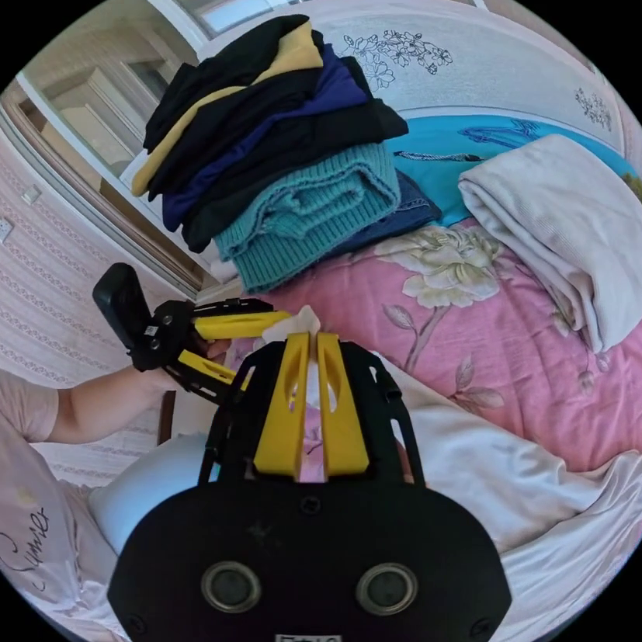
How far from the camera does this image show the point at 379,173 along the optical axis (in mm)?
233

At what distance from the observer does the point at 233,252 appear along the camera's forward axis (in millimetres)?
336

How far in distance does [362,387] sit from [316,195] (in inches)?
10.32

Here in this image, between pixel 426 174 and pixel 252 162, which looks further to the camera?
pixel 426 174

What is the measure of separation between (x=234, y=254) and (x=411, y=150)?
0.607 m

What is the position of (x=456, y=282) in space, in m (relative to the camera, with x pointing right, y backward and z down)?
(0.203, -0.291, -0.059)

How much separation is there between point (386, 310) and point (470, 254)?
0.189m

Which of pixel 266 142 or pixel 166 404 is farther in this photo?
pixel 166 404

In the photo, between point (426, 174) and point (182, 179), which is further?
point (426, 174)

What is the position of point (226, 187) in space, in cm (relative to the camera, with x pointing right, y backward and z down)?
(-14.2, -28.0, -20.7)

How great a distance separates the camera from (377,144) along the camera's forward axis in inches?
9.01

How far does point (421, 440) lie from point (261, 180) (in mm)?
385

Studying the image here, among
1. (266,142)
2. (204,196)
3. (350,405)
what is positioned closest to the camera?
(350,405)

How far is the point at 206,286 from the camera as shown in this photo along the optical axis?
189.7 centimetres

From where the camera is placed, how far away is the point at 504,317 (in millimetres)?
245

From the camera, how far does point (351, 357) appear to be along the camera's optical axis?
9.9 centimetres

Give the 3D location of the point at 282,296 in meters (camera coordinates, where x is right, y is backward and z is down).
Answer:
(-0.071, -0.404, -0.047)

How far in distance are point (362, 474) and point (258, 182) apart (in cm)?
32.8

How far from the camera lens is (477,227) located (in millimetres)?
331

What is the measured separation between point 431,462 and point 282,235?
362 millimetres

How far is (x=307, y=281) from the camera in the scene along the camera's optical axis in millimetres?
394

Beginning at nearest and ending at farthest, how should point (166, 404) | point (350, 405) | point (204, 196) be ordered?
1. point (350, 405)
2. point (204, 196)
3. point (166, 404)

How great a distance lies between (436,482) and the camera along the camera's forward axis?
0.599 ft
